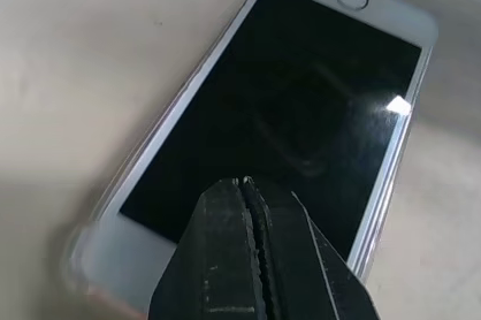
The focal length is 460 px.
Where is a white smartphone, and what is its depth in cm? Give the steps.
Location: (299, 99)
Edge pixels: (158, 121), (390, 195)
Apparent size = √((390 − 158)² + (195 − 121)²) = 244 px
Real size ≈ 6.3 cm
Depth = focal length × real size ÷ apparent size = 460 × 6.3 ÷ 244 = 11.9 cm
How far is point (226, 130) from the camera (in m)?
0.121
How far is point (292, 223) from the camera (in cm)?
7.3
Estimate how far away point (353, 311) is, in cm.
6.1
